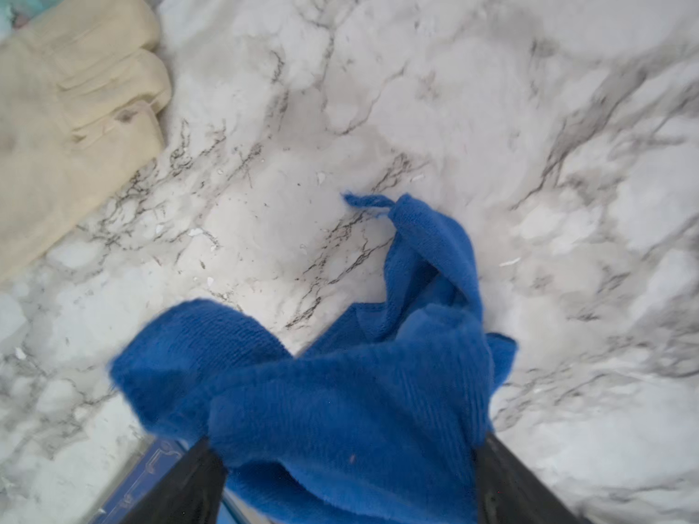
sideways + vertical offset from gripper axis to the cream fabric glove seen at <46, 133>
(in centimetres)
left 20.5 cm, up 7.4 cm

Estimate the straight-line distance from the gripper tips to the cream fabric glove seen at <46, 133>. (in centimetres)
27.6 cm

